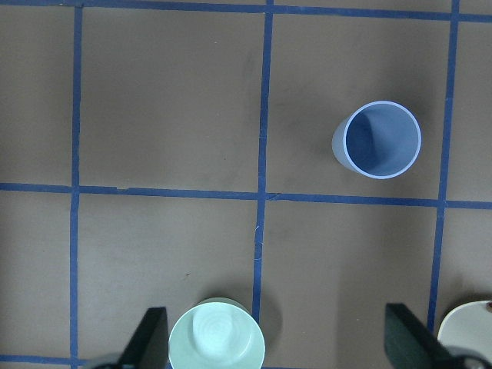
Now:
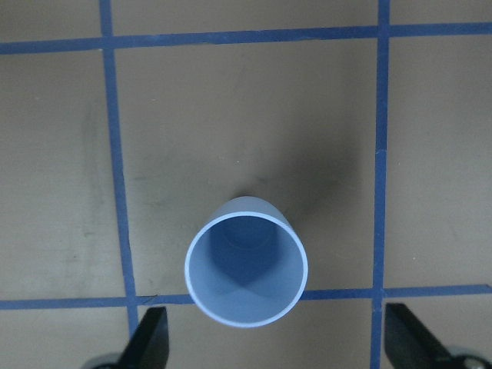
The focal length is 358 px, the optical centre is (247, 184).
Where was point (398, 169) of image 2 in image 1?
[460, 112]
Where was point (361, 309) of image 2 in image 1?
[429, 215]
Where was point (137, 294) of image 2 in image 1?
[266, 190]
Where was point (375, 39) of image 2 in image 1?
[449, 22]
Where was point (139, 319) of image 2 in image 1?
[265, 211]
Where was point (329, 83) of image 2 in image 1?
[416, 48]
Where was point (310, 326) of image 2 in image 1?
[391, 225]
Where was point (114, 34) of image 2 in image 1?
[274, 3]
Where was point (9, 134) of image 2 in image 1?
[192, 66]
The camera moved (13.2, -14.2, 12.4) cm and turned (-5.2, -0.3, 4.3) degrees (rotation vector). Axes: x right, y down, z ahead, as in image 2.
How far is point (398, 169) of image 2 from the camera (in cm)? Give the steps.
Match in image 1: (460, 112)
Lens distortion: small
Without the rotation = (460, 112) rotated by (5.2, 0.3, -4.3) degrees = (460, 61)
Parallax in y = 61 - 169 = -108 px
Pixels from centre = 61 - 184 = -123 px
Depth = (focal length * move down - pixels from centre * move ahead) / parallax = (358 * (-14.2) - (-123) * 12.4) / (-108) = (-5083.6 - (-1525.2)) / (-108) = -3558.4 / (-108) = 32.9 cm
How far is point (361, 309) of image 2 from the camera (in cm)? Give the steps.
Match in image 1: (429, 215)
Lens distortion: small
Without the rotation = (429, 215) rotated by (5.2, 0.3, -4.3) degrees = (432, 169)
Parallax in y = 169 - 309 = -140 px
Pixels from centre = 169 - 184 = -15 px
Depth = (focal length * move down - pixels from centre * move ahead) / parallax = (358 * (-14.2) - (-15) * 12.4) / (-140) = (-5083.6 - (-186)) / (-140) = -4897.6 / (-140) = 35.0 cm
